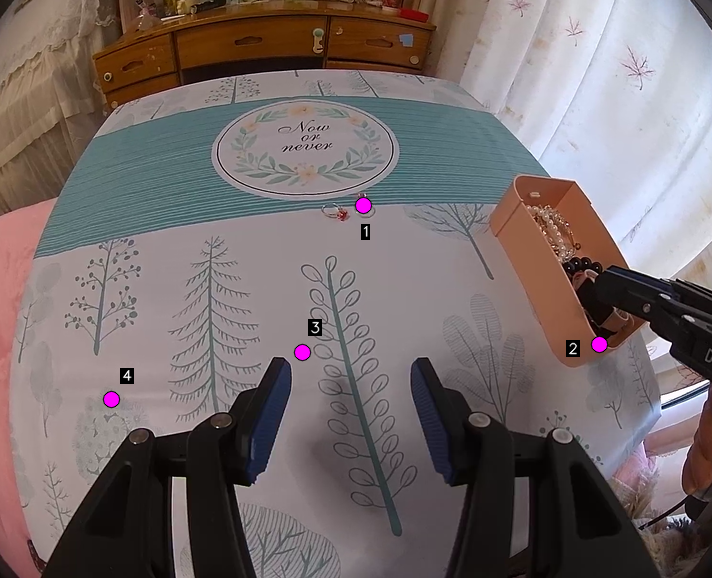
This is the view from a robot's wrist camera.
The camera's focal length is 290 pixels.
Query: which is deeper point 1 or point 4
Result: Point 1.
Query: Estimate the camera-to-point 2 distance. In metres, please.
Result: 0.156 m.
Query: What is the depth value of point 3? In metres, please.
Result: 0.178 m.
